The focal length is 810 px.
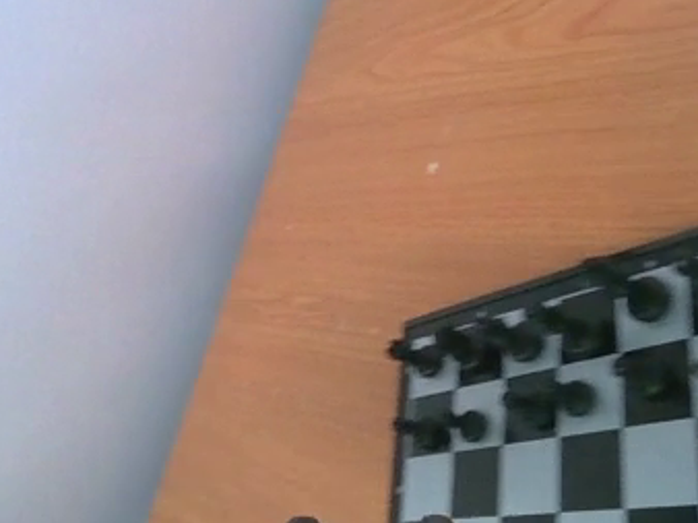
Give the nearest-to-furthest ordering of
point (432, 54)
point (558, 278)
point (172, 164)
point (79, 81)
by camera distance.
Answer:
1. point (558, 278)
2. point (432, 54)
3. point (79, 81)
4. point (172, 164)

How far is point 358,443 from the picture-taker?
0.469 metres

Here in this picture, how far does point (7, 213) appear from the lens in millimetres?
633

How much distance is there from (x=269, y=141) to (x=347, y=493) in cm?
38.9

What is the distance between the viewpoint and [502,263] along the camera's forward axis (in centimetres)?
42.6

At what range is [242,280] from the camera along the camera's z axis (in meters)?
0.662

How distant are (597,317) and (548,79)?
0.534ft

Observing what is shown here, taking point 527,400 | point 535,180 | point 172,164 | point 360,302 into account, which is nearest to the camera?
point 527,400

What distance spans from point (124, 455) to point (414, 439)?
373 millimetres

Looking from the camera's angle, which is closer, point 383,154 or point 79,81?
point 383,154

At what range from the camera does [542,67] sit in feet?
1.495

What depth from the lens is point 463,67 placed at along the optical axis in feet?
1.694

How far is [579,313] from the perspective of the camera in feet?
1.155

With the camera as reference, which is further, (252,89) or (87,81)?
(252,89)

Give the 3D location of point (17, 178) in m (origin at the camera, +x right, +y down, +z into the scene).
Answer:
(-0.259, -0.065, 0.636)

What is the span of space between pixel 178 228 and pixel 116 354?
0.120 meters

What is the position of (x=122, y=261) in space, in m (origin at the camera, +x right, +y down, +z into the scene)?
(-0.190, 0.000, 0.685)

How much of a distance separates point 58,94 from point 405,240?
33.0cm

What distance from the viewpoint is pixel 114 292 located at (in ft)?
2.239

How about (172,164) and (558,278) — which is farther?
(172,164)

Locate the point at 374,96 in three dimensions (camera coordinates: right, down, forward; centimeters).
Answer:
(1.9, -12.0, 59.1)

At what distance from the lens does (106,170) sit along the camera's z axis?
67.5 centimetres

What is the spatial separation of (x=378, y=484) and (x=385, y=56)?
0.315 meters
